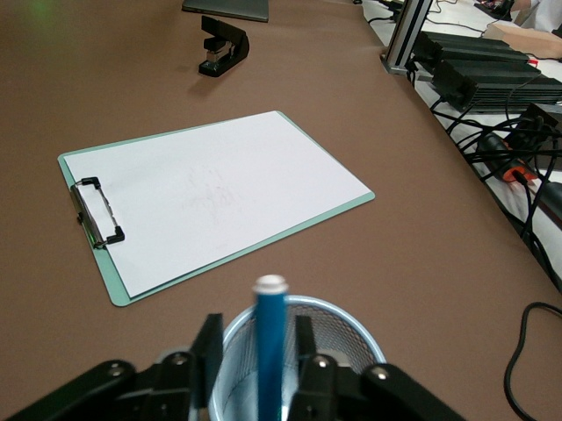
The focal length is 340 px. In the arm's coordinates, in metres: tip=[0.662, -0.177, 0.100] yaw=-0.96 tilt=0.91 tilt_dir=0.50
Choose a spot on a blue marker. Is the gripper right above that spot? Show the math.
Blue marker: pixel (270, 352)
Going straight down, the gripper lands at: (260, 335)
Offset right in the picture ≈ 0.003 m
Offset up in the picture ≈ -0.013 m
Picture right, in the arm's axes = (cos(yaw), sin(yaw)) = (cos(-0.96), sin(-0.96)) = (0.574, -0.819)
Picture up, in the arm's axes = (-sin(yaw), cos(yaw)) = (0.819, 0.574)
Move = offset right × picture right + offset up × picture up = 0.003 × (0.574, -0.819) + (-0.013) × (0.819, 0.574) = (-0.009, -0.010) m
Target = tip + move = (0.662, -0.177) + (-0.009, -0.010) = (0.653, -0.187) m
Length of the move = √((-0.009)² + (-0.010)²) = 0.013 m
Lined up (within 0.02 m)? 0.013 < 0.02, so yes
